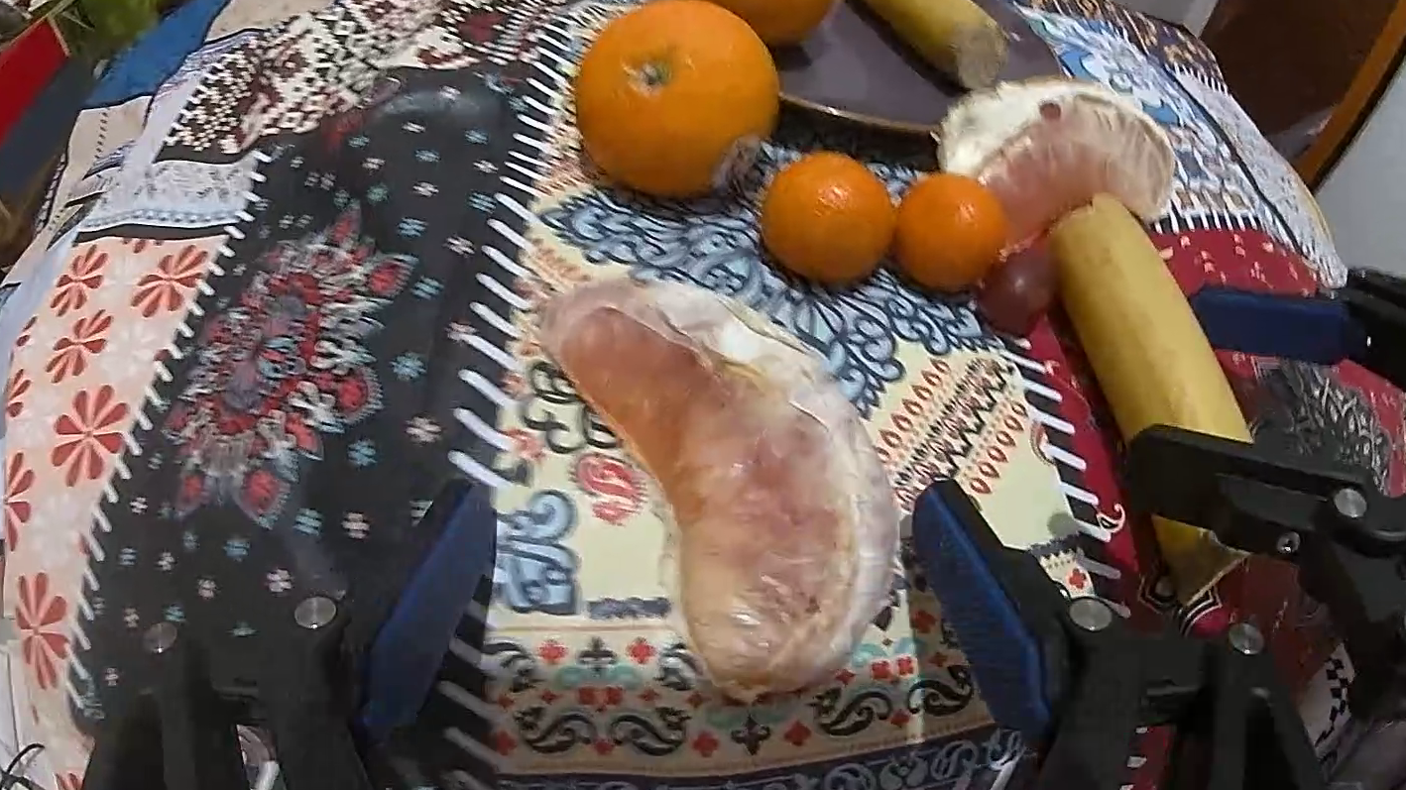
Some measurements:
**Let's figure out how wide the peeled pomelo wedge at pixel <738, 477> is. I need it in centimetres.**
roughly 4.3 cm

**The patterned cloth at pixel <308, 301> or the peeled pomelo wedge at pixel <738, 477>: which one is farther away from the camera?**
the patterned cloth

